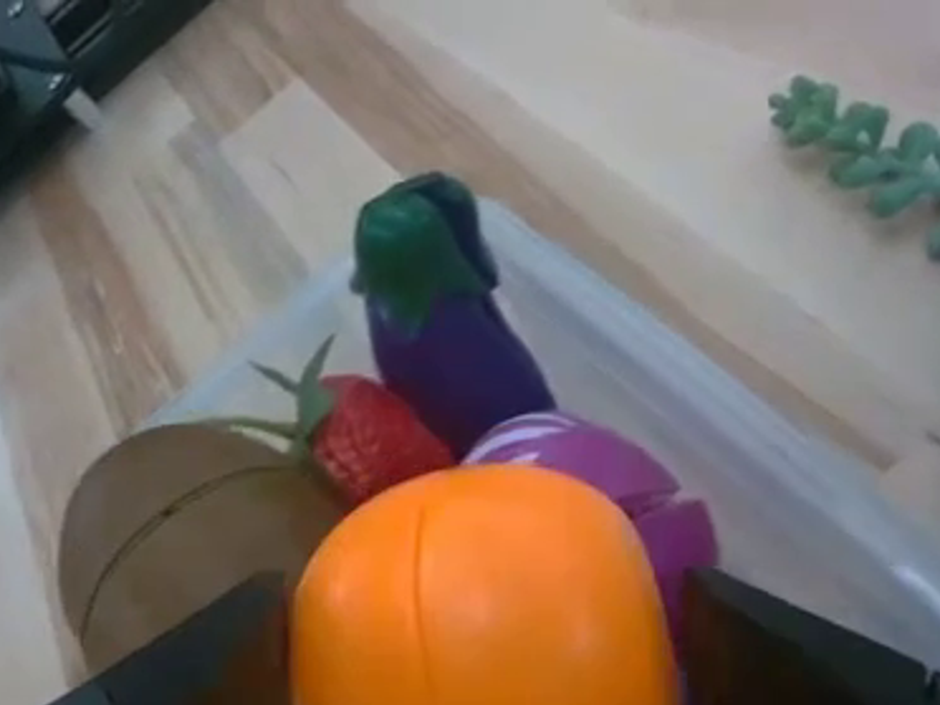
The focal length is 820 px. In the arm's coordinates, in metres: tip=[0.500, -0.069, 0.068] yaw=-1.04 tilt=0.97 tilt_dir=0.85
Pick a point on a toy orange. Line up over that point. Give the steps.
Toy orange: at (486, 686)
Where the gripper would land: (487, 599)
Error right in the picture ≈ 0.003 m
Error up in the picture ≈ -0.015 m
Picture right, in the arm's axes = (cos(yaw), sin(yaw)) = (cos(-1.04), sin(-1.04)) = (0.506, -0.862)
Picture up, in the arm's axes = (-sin(yaw), cos(yaw)) = (0.862, 0.506)
Move = error right × picture right + error up × picture up = 0.003 × (0.506, -0.862) + (-0.015) × (0.862, 0.506) = (-0.011, -0.010) m
Goal = tip + move = (0.500, -0.069) + (-0.011, -0.010) = (0.489, -0.079) m
Length of the move = √((-0.011)² + (-0.010)²) = 0.015 m
Already lined up (within 0.02 m)? 0.015 < 0.02, so yes
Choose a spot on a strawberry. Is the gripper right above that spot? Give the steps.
Strawberry: at (357, 433)
Where the gripper would land: (487, 599)
Error right in the picture ≈ -0.030 m
Error up in the picture ≈ 0.046 m
Picture right, in the arm's axes = (cos(yaw), sin(yaw)) = (cos(-1.04), sin(-1.04)) = (0.506, -0.862)
Picture up, in the arm's axes = (-sin(yaw), cos(yaw)) = (0.862, 0.506)
Move = error right × picture right + error up × picture up = -0.030 × (0.506, -0.862) + 0.046 × (0.862, 0.506) = (0.024, 0.049) m
Goal = tip + move = (0.500, -0.069) + (0.024, 0.049) = (0.524, -0.020) m
Length of the move = √(0.024² + 0.049²) = 0.055 m
Lined up (within 0.02 m)? 0.055 ≥ 0.02, so no
